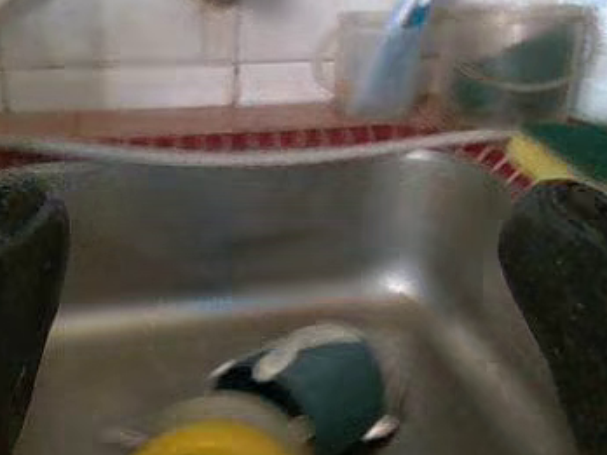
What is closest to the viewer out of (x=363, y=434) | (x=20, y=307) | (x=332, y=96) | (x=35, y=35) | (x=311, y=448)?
(x=20, y=307)

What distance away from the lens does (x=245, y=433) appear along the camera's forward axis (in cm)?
35.6

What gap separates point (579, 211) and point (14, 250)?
6.9 cm

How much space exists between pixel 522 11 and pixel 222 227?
27.8cm

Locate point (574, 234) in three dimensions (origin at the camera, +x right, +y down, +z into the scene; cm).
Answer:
(3.3, 0.1, 9.0)

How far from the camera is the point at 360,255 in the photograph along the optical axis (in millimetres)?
579

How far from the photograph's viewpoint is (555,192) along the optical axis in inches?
3.91

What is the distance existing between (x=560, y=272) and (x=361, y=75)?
46.9 centimetres

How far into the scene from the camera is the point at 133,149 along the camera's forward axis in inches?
19.55

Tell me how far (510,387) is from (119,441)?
0.26 meters

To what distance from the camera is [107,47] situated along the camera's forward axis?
532mm

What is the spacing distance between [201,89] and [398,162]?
6.69 inches

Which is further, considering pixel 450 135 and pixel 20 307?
pixel 450 135

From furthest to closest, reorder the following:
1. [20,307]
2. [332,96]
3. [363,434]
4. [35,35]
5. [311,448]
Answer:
[332,96] → [35,35] → [363,434] → [311,448] → [20,307]

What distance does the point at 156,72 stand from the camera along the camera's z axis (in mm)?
552

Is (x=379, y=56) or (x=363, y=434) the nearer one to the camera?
(x=363, y=434)

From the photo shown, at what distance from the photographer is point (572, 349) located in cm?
9.0

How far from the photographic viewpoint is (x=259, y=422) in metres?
0.38

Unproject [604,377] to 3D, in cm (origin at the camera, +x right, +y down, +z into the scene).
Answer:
(3.3, 1.6, 8.4)

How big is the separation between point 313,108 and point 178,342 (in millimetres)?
215

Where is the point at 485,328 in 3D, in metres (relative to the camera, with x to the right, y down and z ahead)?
(0.129, 0.071, 0.529)

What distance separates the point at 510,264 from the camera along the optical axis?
10.5 cm
